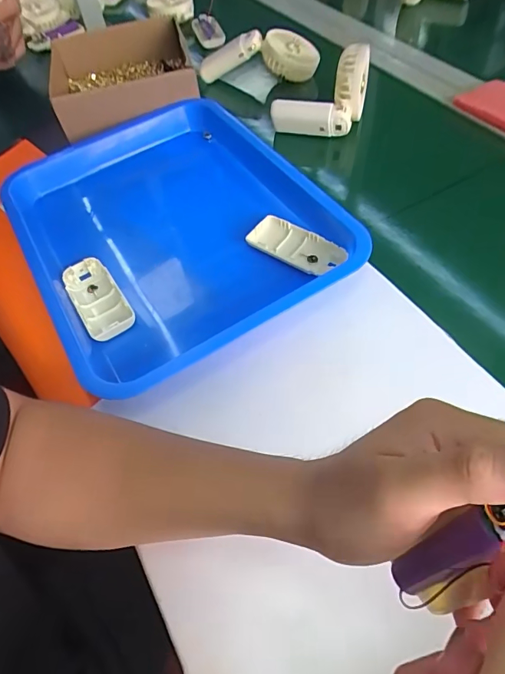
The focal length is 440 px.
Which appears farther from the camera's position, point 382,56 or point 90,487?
point 382,56

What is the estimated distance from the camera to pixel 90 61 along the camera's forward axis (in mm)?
793

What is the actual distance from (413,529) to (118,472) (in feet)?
0.604

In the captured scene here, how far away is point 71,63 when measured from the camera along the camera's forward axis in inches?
31.31

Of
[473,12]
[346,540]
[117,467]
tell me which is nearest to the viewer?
[346,540]

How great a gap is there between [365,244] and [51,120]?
0.621 meters

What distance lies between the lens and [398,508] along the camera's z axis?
0.552 feet

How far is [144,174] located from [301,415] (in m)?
0.478

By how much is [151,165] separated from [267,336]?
16.27 inches

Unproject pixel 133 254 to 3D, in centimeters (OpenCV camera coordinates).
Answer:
(-23.6, -16.4, 87.4)

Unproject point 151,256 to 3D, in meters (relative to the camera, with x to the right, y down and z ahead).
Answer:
(-0.200, -0.159, 0.868)

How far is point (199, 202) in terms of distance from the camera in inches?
27.64

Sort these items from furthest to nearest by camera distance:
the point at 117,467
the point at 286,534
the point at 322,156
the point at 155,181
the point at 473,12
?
the point at 473,12
the point at 155,181
the point at 322,156
the point at 117,467
the point at 286,534

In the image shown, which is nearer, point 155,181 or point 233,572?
point 233,572

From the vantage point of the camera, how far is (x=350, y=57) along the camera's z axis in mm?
533

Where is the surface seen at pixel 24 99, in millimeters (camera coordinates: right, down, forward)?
(-406, -423, 781)

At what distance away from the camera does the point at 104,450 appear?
289mm

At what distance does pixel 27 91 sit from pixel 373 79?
1.981 ft

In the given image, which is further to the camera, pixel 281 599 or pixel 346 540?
pixel 281 599

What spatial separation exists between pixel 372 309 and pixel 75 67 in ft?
2.437

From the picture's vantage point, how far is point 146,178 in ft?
2.306

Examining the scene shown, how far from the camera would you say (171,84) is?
0.570 metres

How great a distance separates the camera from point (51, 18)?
838 mm
